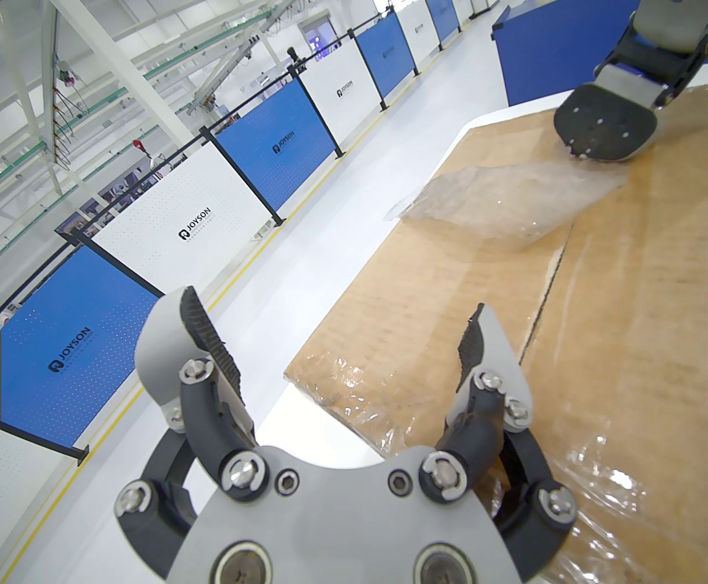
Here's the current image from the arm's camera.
**Out of point column 284, row 60 and point column 58, row 392, which is closer in?**
point column 58, row 392

**Is point column 362, row 83 nearer the camera than point column 90, row 404, or is it the reverse?**
point column 90, row 404

**camera to point column 314, row 191 distance pls**
10.5ft

**What's the z-distance of point column 236, row 282 from the camera?**
8.7ft

**10ft: is point column 82, row 541 farther than that from the camera? Reply YES or NO.**
NO

**How far apart, point to point, are point column 58, row 392 and point column 90, row 404?**
0.8ft

